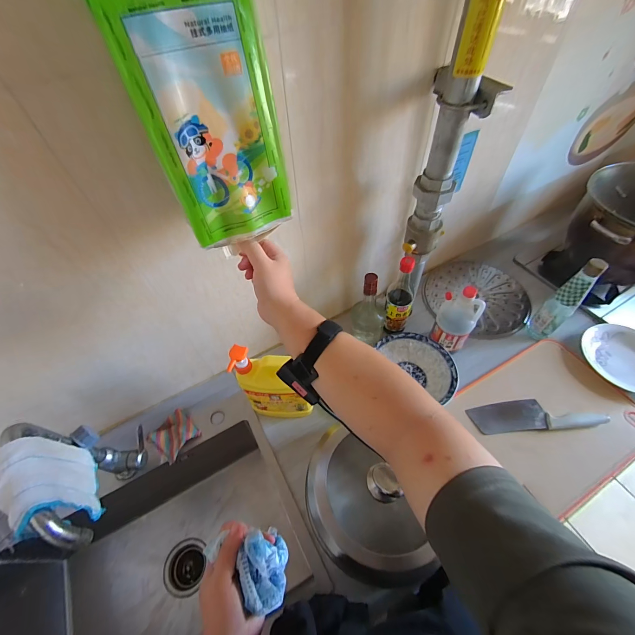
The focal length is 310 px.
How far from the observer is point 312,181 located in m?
0.555

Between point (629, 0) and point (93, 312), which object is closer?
point (93, 312)

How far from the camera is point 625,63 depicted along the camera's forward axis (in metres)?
0.768

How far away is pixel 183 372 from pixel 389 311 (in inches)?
20.85

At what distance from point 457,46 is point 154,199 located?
1.588 ft

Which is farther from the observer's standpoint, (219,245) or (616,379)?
(616,379)

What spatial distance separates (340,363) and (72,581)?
89.0 centimetres

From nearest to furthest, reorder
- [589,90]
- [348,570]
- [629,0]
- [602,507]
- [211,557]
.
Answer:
[211,557]
[348,570]
[629,0]
[589,90]
[602,507]

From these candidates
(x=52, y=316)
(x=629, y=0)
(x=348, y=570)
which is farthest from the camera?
(x=629, y=0)

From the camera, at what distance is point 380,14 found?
430mm

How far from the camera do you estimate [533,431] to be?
2.316 feet

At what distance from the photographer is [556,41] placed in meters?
0.610

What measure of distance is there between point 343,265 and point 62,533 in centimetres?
66.8

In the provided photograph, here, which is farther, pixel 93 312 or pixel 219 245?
pixel 93 312

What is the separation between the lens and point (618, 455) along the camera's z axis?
0.680 m

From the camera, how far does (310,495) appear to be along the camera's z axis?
57.4 centimetres

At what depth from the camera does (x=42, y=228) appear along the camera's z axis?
41.9 cm

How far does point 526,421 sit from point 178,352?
2.663ft

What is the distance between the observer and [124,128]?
389 mm

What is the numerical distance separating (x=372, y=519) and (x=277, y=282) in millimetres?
529

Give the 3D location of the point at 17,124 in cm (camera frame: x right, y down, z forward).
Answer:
(-32.2, -20.7, 33.2)

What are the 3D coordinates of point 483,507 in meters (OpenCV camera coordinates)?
(0.129, 0.148, 0.241)

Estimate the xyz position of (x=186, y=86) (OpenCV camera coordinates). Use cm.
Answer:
(-13.0, -23.0, 30.8)
